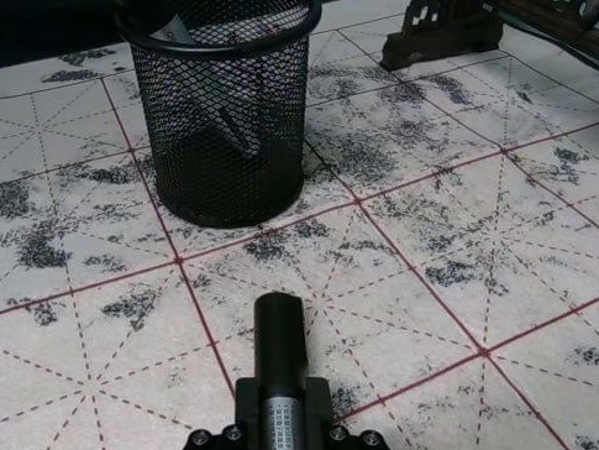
### How much distance separates the camera from the pen holder at (227,126)? Give it in centimetres.
21.4

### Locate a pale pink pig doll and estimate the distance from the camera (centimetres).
no pale pink pig doll in view

### how far away is the spot at (574,224) from the camera in this shot
Give it in centimetres.
26.4

